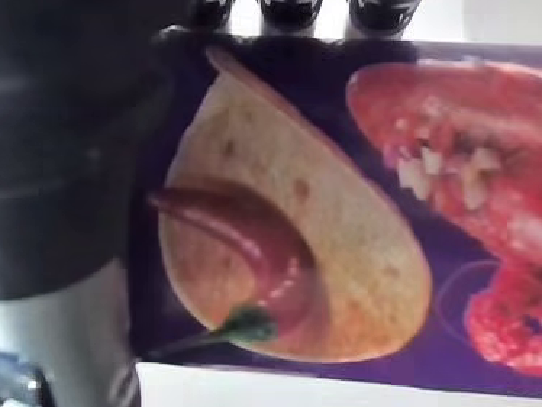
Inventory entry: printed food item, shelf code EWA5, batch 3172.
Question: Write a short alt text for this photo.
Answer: Chili pepper and flatbread on purple printed packaging

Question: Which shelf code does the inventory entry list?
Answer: The shelf code listed is EWA5.

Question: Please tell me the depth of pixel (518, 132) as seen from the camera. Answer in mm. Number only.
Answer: 87

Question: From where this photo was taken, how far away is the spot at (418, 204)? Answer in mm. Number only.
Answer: 87

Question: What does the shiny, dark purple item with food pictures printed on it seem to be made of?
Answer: Glossy plastic or coated card

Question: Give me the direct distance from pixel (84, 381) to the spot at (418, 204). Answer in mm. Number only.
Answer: 67

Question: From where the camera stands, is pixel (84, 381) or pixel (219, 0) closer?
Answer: pixel (84, 381)

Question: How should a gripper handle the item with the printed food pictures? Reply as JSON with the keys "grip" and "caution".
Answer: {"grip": "gentle hold at an edge", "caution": "avoid creasing or scratching the printed surface"}

